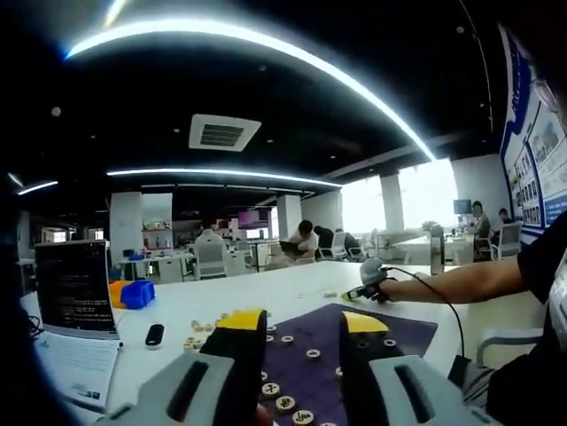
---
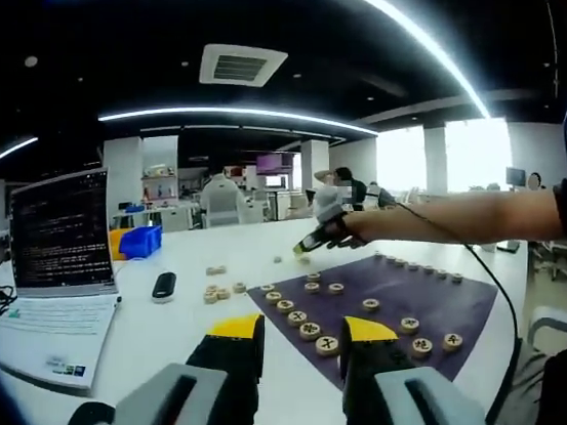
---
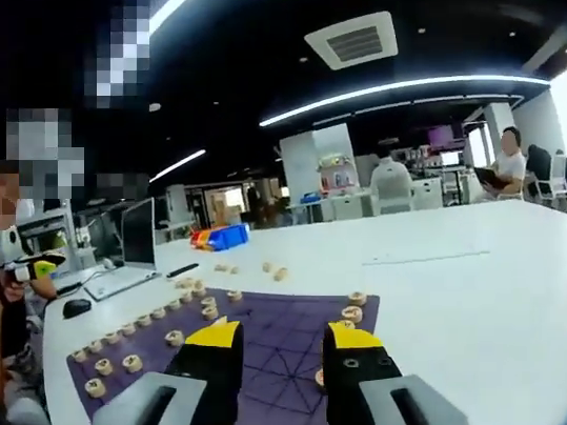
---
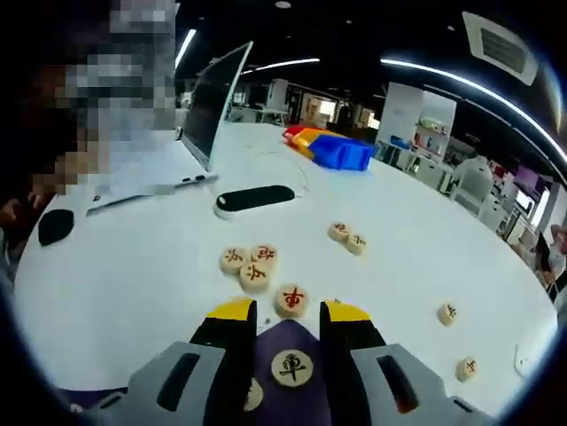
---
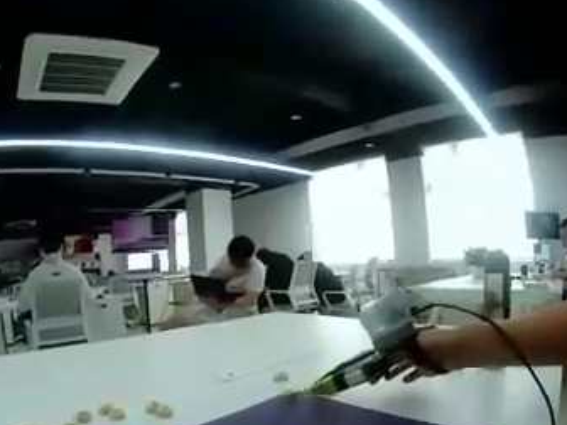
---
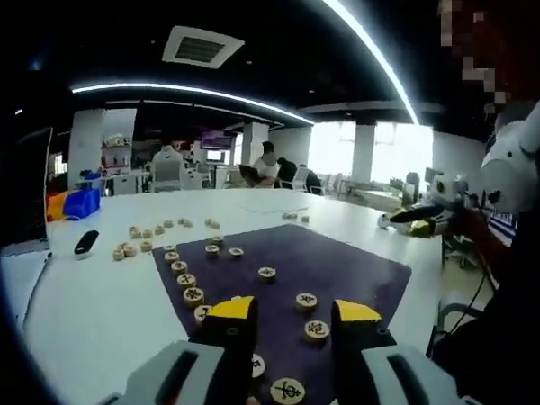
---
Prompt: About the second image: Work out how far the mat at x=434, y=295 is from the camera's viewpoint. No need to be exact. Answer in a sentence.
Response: The mat at x=434, y=295 sits about 0.3 m away.

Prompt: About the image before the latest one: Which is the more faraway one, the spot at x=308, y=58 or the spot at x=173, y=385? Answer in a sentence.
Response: The spot at x=308, y=58 is more distant.

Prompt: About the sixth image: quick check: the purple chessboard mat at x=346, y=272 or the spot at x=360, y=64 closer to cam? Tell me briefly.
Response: Going with the purple chessboard mat at x=346, y=272.

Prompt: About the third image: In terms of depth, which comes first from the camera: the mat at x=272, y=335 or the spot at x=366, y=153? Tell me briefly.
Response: Looks like the mat at x=272, y=335.

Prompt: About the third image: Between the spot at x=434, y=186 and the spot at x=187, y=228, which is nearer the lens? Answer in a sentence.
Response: That's the spot at x=434, y=186.

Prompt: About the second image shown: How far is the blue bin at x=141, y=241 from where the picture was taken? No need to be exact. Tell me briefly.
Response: Estimated at 0.6 m.

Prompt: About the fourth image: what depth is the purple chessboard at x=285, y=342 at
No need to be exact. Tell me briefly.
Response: 0.1 m or so.

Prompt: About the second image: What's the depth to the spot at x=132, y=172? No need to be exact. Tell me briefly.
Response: About 4.1 m.

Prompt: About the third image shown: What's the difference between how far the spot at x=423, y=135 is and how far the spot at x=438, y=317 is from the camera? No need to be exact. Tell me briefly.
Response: 4.5 m farther.

